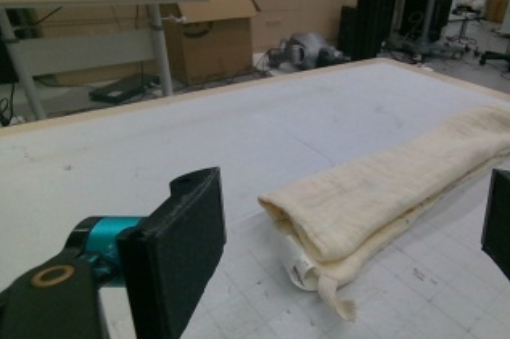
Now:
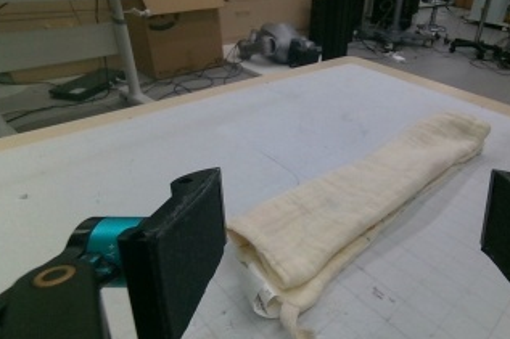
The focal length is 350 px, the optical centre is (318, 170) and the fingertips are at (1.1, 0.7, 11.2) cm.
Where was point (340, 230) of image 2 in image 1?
[379, 209]
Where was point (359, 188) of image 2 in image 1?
[397, 171]
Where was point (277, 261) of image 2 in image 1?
[315, 233]
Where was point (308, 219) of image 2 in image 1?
[345, 198]
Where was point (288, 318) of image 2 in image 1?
[327, 289]
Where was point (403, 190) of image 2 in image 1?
[443, 174]
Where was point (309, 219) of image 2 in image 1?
[346, 198]
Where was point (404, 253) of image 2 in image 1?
[445, 237]
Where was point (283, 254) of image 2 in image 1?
[321, 228]
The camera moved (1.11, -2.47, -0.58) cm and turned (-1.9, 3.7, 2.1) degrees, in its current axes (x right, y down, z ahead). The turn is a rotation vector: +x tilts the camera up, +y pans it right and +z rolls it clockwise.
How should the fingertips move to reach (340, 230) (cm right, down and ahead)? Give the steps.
Match in image 1: (379, 209)
Lens distortion: small
Without the rotation = (379, 209) rotated by (1.9, -3.7, -2.1) degrees = (357, 195)
Parallax in y = 195 - 230 = -35 px
Pixels from centre = 195 - 170 = 25 px
Depth = (focal length * move down - pixels from centre * move ahead) / parallax = (350 * (-2.47) - 25 * (-0.58)) / (-35) = (-864.5 - (-14.5)) / (-35) = -850 / (-35) = 24.3 cm
Right of the camera = (x - centre x) * depth / focal length = (340 - 318) * 24.3 / 350 = 1.5 cm
Down from the camera = (y - centre y) * depth / focal length = (230 - 170) * 24.3 / 350 = 4.2 cm
Offset = (right, down, depth) - fingertips = (1.5, 4.2, 24.3) - (1.1, 0.7, 11.2) = (0.4, 3.5, 13.1) cm
Between the fingers? no
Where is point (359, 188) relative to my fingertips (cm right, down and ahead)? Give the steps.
Match in image 1: (397, 171)
Lens distortion: small
Without the rotation = (397, 171) rotated by (1.9, -3.7, -2.1) degrees = (373, 157)
Parallax in y = 157 - 188 = -31 px
Pixels from centre = 157 - 170 = -13 px
Depth = (focal length * move down - pixels from centre * move ahead) / parallax = (350 * (-2.47) - (-13) * (-0.58)) / (-31) = (-864.5 - 7.54) / (-31) = -872.04 / (-31) = 28.1 cm
Right of the camera = (x - centre x) * depth / focal length = (359 - 318) * 28.1 / 350 = 3.3 cm
Down from the camera = (y - centre y) * depth / focal length = (188 - 170) * 28.1 / 350 = 1.4 cm
Offset = (right, down, depth) - fingertips = (3.3, 1.4, 28.1) - (1.1, 0.7, 11.2) = (2.2, 0.7, 16.9) cm
Between the fingers? no
